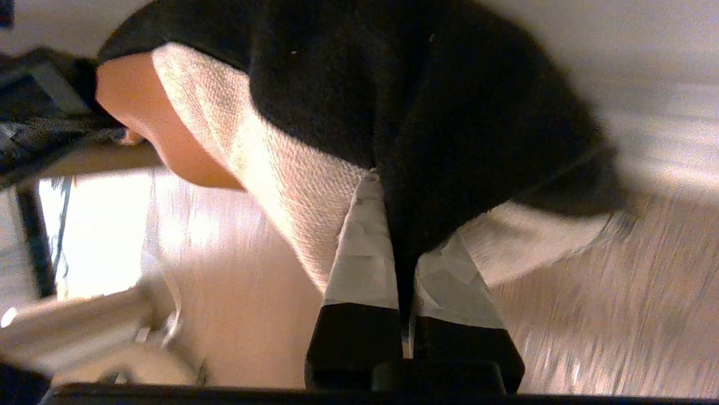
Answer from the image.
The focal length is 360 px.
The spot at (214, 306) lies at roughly 1.15 m from the camera.
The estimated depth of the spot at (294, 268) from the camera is 0.86 m.
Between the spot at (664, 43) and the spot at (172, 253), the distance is 1.36 m.
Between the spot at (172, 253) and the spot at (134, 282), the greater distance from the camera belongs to the spot at (134, 282).
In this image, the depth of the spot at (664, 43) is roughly 0.31 m.
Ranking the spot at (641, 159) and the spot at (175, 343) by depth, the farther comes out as the spot at (175, 343).
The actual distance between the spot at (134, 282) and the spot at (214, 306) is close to 0.62 m.
